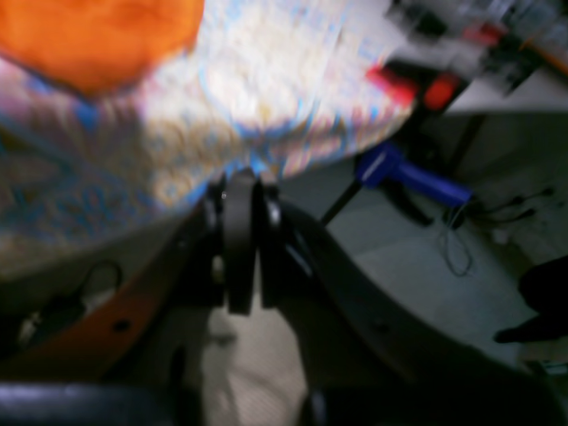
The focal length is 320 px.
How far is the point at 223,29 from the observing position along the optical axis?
0.972 ft

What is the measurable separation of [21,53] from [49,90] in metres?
0.03

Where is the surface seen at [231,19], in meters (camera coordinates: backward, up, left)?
(-0.312, 0.189, 0.052)

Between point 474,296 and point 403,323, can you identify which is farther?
point 474,296

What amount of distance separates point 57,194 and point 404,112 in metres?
0.33

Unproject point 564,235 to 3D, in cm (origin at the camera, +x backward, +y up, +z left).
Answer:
(-149.1, -9.7, -117.2)

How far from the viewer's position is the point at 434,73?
334 mm

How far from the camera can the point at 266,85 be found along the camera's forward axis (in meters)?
0.28

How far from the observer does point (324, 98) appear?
303mm

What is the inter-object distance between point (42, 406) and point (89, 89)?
0.21m

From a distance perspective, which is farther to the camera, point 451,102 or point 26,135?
point 451,102

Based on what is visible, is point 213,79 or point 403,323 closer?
point 403,323

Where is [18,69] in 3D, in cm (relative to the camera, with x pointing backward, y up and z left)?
(-18.0, 8.8, 16.2)

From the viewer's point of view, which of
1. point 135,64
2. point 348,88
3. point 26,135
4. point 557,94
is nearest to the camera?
point 26,135

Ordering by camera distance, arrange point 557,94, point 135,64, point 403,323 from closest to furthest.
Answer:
1. point 403,323
2. point 135,64
3. point 557,94

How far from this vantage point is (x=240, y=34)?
0.30m

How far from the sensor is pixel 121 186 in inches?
8.72

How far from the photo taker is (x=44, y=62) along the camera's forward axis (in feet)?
0.62

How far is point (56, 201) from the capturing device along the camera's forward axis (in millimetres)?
199

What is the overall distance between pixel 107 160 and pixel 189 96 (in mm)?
74

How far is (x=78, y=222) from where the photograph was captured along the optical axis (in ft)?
0.70

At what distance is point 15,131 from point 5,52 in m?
0.06

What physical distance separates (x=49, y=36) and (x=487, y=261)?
58.55 inches
